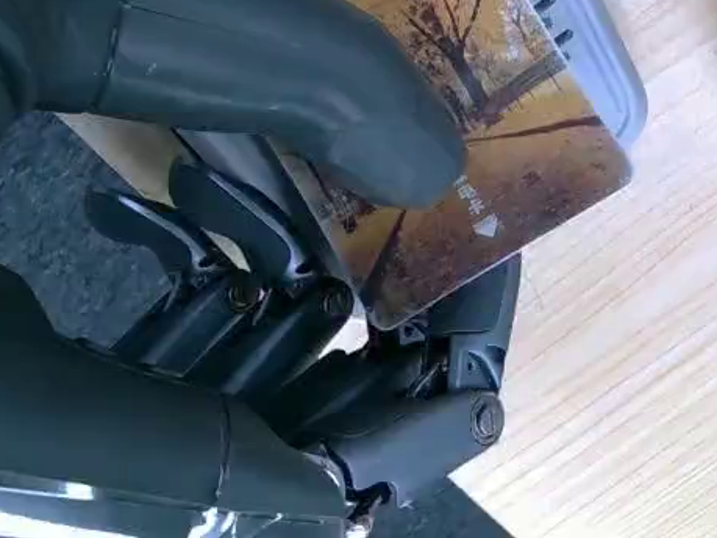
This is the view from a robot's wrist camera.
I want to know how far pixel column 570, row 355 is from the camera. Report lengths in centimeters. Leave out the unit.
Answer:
21.2
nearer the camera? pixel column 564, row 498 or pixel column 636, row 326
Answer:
pixel column 636, row 326
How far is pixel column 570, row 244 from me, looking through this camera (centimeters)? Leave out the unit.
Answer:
19.3
